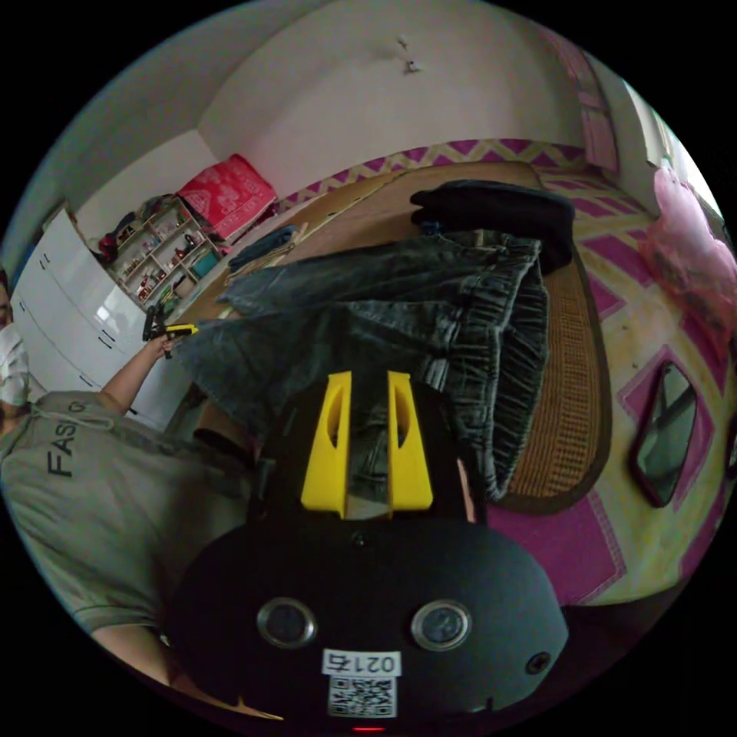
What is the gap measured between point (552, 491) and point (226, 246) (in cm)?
439.5

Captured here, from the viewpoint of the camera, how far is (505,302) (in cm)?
31.4

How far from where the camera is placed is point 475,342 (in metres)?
0.301

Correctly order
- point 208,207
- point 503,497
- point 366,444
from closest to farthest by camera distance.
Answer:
1. point 503,497
2. point 366,444
3. point 208,207

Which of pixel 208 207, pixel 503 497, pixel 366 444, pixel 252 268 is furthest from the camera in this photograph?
pixel 208 207

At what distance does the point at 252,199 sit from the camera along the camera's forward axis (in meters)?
2.635

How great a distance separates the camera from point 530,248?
1.161 feet

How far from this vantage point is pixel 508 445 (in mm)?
252

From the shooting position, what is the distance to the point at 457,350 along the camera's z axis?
1.032ft

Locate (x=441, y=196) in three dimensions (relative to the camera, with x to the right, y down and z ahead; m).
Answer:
(0.226, -0.570, 0.534)

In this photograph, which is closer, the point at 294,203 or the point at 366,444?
the point at 366,444

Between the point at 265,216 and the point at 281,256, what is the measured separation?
3.114 meters

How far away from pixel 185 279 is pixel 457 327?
173.90 inches

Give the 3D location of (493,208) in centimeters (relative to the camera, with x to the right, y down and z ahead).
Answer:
(32.3, -44.2, 41.9)

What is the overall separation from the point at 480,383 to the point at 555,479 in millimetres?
178

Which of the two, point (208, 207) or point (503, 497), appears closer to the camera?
point (503, 497)

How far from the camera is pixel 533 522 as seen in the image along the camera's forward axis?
202 millimetres

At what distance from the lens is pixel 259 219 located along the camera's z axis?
291.8 cm

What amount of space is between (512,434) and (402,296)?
0.351 metres

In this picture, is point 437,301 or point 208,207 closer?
point 437,301

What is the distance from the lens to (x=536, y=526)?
7.78 inches

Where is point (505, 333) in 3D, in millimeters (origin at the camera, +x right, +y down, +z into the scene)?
(223, -71, 319)

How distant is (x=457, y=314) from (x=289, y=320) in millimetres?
433
